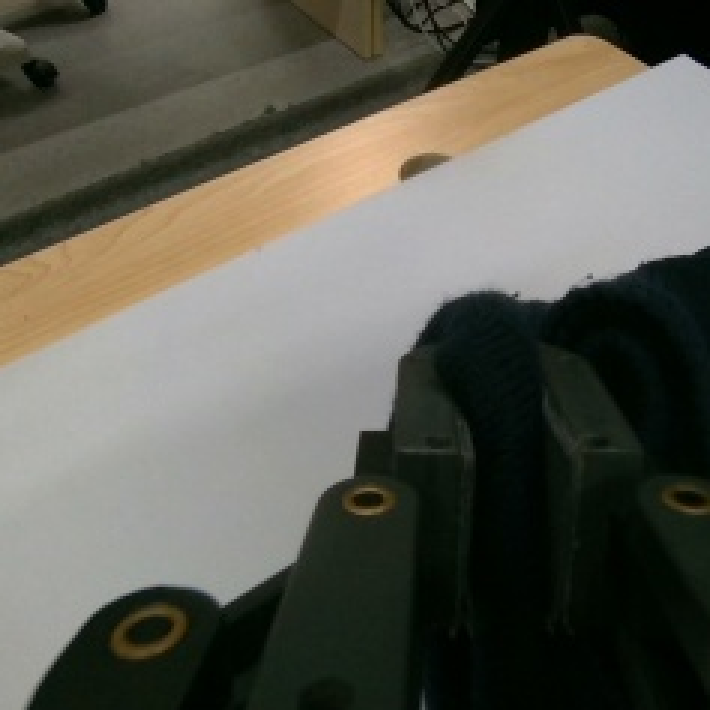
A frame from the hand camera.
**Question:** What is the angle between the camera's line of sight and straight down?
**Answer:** 36 deg

